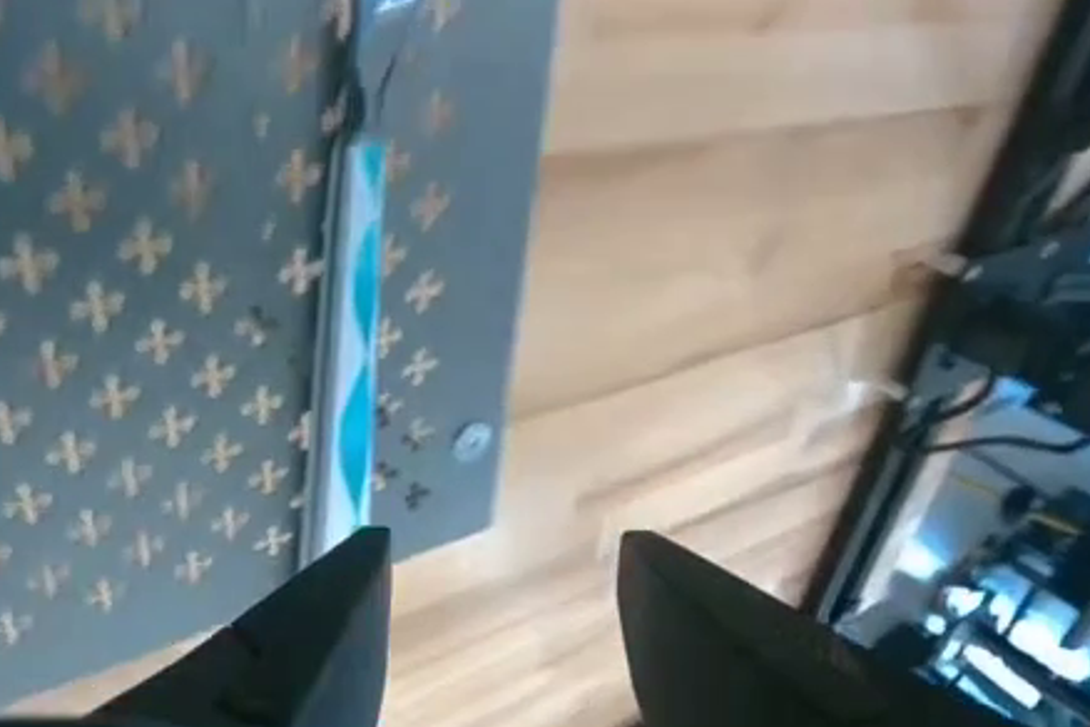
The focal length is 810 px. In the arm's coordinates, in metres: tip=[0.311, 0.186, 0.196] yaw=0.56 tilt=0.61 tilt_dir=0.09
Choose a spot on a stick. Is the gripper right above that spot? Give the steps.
Stick: at (352, 342)
Where the gripper would land: (353, 385)
Offset right in the image ≈ 0.000 m
Offset up in the image ≈ 0.008 m
Image right, in the arm's axes = (cos(yaw), sin(yaw)) = (cos(0.56), sin(0.56)) = (0.847, 0.531)
Image up, in the arm's axes = (-sin(yaw), cos(yaw)) = (-0.531, 0.847)
Move = offset right × image right + offset up × image up = 0.000 × (0.847, 0.531) + 0.008 × (-0.531, 0.847) = (-0.004, 0.007) m
Goal = tip + move = (0.311, 0.186) + (-0.004, 0.007) = (0.307, 0.193) m
Distance to move = √((-0.004)² + 0.007²) = 0.008 m
Lined up (within 0.02 m)? 0.008 < 0.02, so yes
